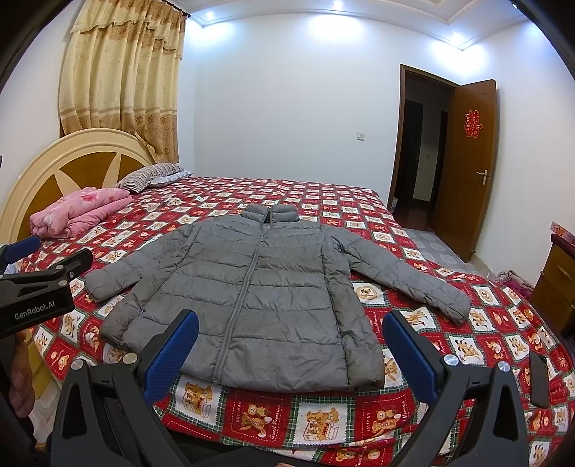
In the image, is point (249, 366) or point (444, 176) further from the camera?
point (444, 176)

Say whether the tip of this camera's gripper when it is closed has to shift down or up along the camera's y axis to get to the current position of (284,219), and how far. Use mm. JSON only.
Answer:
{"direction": "up", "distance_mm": 135}

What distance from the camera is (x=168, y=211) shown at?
912 millimetres

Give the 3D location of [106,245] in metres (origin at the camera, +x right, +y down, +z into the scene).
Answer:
(-0.655, -0.005, 0.588)

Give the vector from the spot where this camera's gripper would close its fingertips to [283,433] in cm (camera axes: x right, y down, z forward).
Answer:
(-1.0, 22.7, 10.1)

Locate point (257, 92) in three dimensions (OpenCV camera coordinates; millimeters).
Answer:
(-390, -1833, 2138)

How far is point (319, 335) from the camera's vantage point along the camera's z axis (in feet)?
1.12

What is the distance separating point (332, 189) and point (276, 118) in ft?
4.75

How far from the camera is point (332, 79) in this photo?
197.1cm

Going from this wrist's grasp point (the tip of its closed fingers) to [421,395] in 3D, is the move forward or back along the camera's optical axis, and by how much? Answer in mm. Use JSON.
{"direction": "back", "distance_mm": 62}

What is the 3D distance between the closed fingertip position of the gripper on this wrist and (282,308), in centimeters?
28.3

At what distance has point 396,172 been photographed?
2350mm

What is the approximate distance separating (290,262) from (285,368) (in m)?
0.28

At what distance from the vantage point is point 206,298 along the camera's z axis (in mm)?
410

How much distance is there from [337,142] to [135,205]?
7.065ft

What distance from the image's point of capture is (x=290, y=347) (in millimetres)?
321

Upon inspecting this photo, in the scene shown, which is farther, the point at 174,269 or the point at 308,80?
the point at 308,80

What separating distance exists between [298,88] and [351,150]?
97.3 centimetres

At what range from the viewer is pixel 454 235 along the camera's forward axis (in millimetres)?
2179

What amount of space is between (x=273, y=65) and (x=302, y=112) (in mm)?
737

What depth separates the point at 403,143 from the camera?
347.7cm

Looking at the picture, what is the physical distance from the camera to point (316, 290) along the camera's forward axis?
0.45 m

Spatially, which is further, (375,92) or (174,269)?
(375,92)

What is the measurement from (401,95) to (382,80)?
11.12 inches

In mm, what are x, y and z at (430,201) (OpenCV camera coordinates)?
(2870, -931, 3798)

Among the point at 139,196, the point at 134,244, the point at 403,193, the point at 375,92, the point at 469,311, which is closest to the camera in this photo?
the point at 469,311

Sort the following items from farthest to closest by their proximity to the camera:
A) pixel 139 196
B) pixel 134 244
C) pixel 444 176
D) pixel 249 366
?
pixel 444 176 > pixel 139 196 > pixel 134 244 > pixel 249 366
